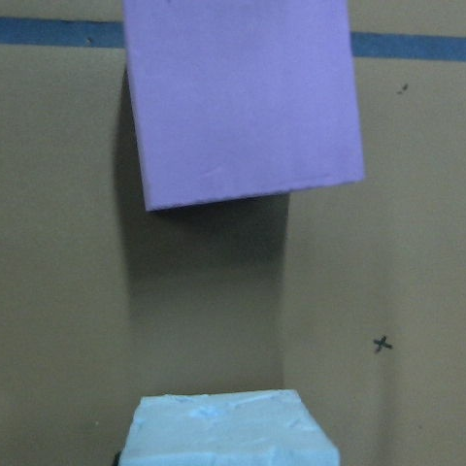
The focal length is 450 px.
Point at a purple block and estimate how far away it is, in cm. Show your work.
Location: (242, 84)
Endpoints: (133, 105), (354, 81)
Size in pixels = sqrt((354 - 133)^2 + (105 - 81)^2) = 222 px
True size ≈ 6.1 cm
Distance from the camera = focal length * true size / size in pixels = 450 * 6.1 / 222 = 12.4 cm
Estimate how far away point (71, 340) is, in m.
0.18
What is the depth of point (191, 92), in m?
0.12
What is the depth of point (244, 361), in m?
0.18
